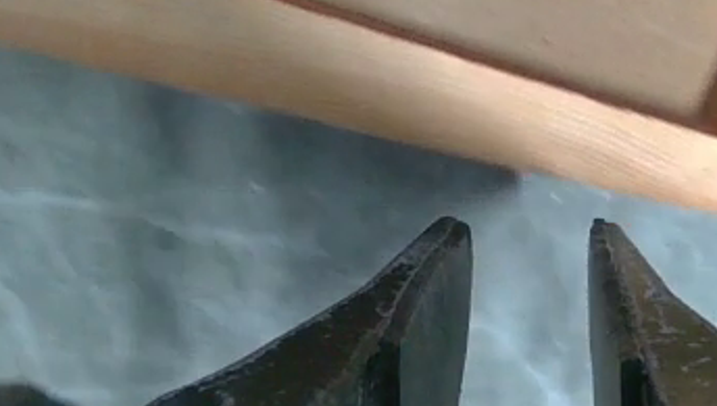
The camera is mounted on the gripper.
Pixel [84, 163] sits 13.9 cm from the camera.
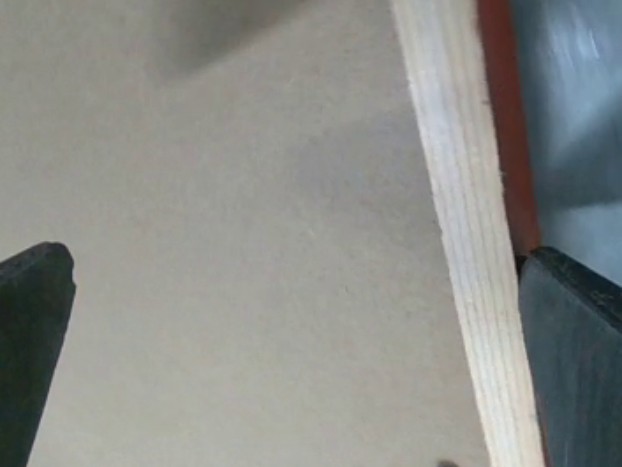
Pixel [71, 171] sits 21.8 cm from the camera.
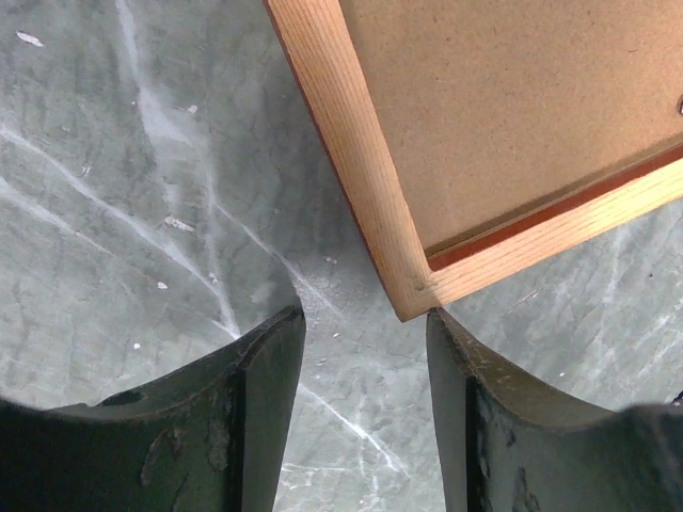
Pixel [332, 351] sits 16.3 cm from the camera.
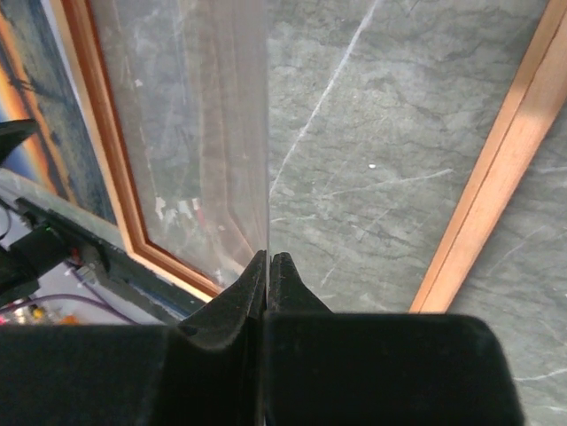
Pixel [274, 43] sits 22.8 cm from the camera.
